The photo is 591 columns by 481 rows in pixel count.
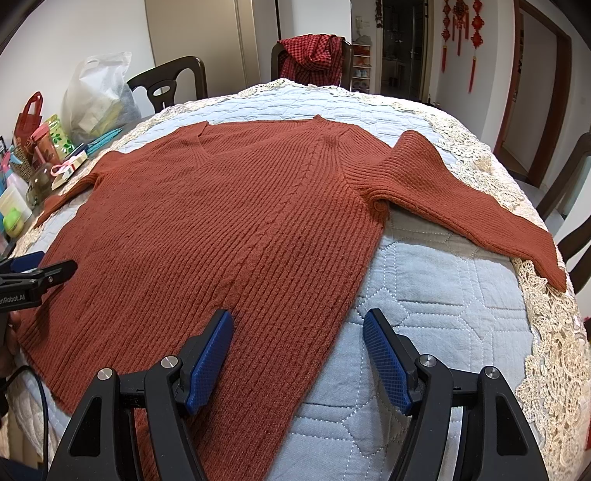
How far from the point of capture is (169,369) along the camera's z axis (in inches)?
2.52

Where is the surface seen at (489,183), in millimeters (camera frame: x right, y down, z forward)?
(225, -70, 205)

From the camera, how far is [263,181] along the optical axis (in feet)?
0.649

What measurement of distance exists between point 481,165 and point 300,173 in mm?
236

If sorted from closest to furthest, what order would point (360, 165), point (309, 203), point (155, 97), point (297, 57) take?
point (309, 203) → point (360, 165) → point (155, 97) → point (297, 57)

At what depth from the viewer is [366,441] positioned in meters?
0.072

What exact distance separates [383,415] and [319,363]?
0.130ft

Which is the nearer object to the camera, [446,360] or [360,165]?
[446,360]

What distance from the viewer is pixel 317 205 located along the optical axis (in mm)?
165

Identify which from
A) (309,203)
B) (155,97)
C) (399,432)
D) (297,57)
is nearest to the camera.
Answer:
(399,432)

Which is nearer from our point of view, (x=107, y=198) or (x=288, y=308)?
(x=288, y=308)

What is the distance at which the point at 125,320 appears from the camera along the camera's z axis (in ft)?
0.358

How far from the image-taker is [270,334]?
106mm

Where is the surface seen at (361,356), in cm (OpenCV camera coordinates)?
(3.1, 5.5, 10.1)

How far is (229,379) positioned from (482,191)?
277 millimetres

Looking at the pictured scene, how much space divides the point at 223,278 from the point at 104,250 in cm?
11.9

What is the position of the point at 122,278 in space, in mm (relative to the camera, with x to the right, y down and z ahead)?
(-117, 24, 129)

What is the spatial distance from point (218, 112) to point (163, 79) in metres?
0.576

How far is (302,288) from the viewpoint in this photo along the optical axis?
123 millimetres

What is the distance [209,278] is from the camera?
0.128m

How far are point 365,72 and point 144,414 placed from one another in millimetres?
3371

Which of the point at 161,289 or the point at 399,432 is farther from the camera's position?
the point at 161,289

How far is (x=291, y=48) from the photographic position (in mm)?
803
